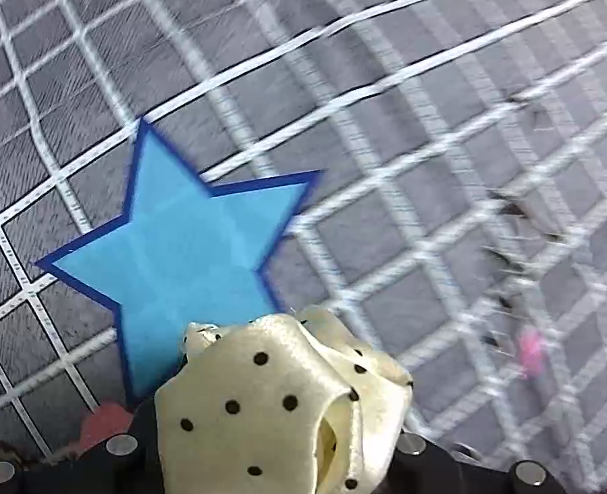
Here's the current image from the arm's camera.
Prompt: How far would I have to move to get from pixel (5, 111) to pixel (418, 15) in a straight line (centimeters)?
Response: Roughly 23.7 cm in a straight line.

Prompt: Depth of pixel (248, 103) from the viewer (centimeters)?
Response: Pixel (248, 103) sits about 18.8 cm away.

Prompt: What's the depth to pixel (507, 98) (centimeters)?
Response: Around 20.1 cm.

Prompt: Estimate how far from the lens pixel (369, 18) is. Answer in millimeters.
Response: 197 mm, roughly.

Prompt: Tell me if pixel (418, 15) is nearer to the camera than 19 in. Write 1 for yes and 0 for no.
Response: 1

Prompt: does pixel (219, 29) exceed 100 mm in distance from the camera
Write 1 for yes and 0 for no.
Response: 1

